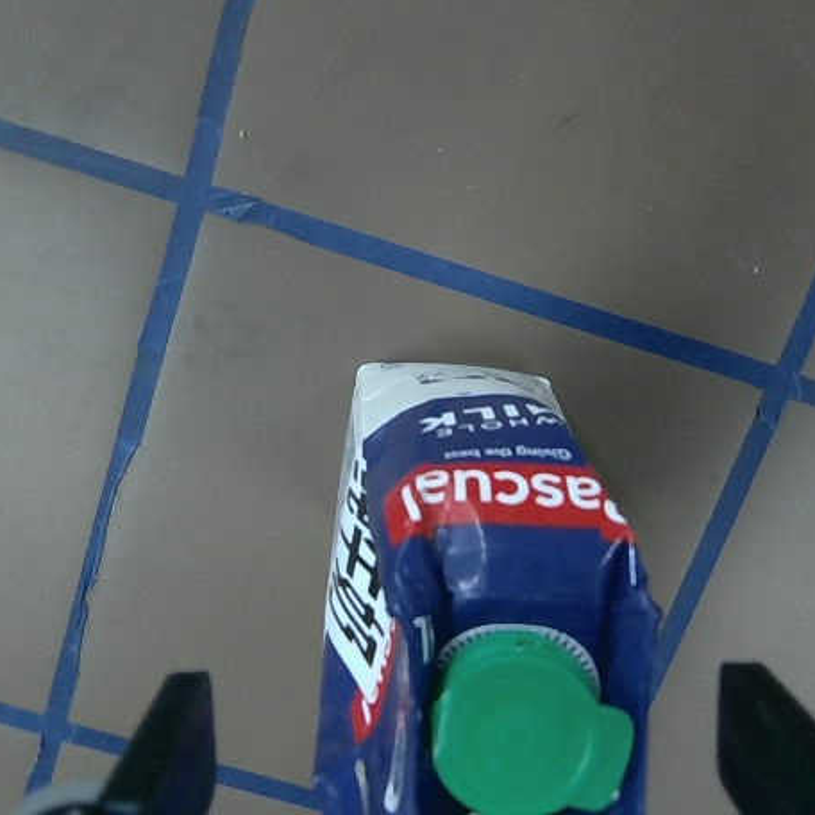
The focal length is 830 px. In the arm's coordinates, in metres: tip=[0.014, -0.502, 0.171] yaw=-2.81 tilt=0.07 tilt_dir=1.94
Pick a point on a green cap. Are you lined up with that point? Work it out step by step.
Green cap: at (524, 744)
Going straight down, the gripper lands at: (460, 687)
Error right in the picture ≈ 0.009 m
Error up in the picture ≈ 0.000 m
Picture right, in the arm's axes = (cos(yaw), sin(yaw)) = (cos(-2.81), sin(-2.81)) = (-0.946, -0.326)
Picture up, in the arm's axes = (-sin(yaw), cos(yaw)) = (0.326, -0.946)
Move = error right × picture right + error up × picture up = 0.009 × (-0.946, -0.326) + 0.000 × (0.326, -0.946) = (-0.009, -0.003) m
Goal = tip + move = (0.014, -0.502) + (-0.009, -0.003) = (0.005, -0.505) m
Length of the move = √((-0.009)² + (-0.003)²) = 0.009 m
Lined up (within 0.02 m)? 0.009 < 0.02, so yes
